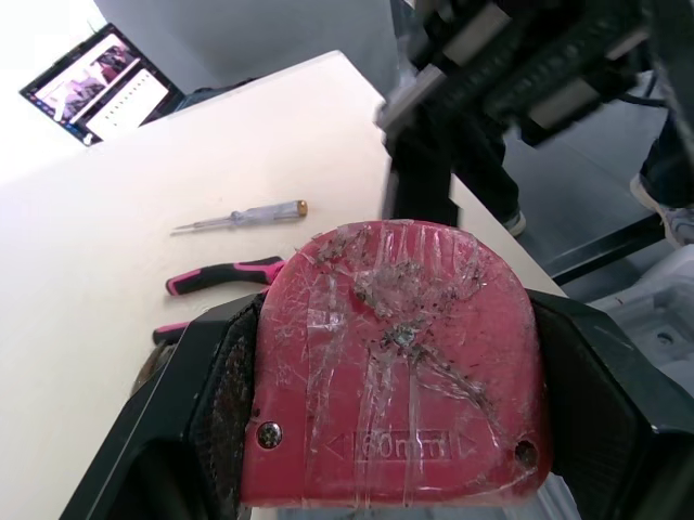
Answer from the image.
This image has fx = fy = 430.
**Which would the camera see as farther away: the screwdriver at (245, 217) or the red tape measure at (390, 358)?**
The screwdriver sits farther back.

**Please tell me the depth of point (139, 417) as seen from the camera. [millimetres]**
Looks like 62 millimetres.

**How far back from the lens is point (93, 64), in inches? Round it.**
I'd say 31 inches.

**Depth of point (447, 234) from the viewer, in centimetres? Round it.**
The camera is 9 centimetres from point (447, 234).

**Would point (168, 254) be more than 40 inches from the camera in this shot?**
No.

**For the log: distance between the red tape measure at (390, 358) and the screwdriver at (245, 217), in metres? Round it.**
roughly 0.30 metres

